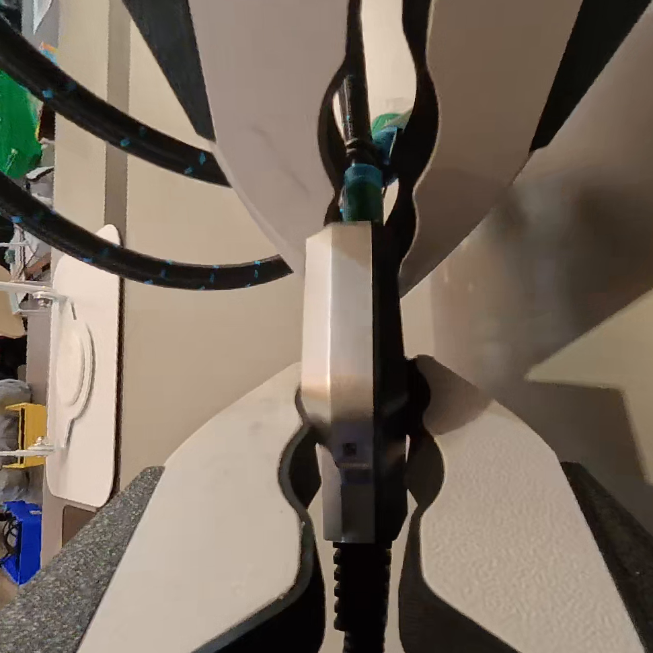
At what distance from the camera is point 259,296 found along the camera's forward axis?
29.9cm

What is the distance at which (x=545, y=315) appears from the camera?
0.570 feet

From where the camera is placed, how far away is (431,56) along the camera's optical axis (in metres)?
0.105

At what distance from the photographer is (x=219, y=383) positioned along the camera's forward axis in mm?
319

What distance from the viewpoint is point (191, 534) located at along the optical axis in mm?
78

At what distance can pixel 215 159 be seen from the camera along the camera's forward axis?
131 mm

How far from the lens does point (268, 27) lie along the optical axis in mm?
102

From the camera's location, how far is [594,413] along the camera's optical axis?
0.512 ft

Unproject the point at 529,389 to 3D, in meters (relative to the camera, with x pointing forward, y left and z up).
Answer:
(0.173, -0.068, -0.022)

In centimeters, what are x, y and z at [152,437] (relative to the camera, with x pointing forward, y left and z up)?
(37.6, 11.8, -8.1)

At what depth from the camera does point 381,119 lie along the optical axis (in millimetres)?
222
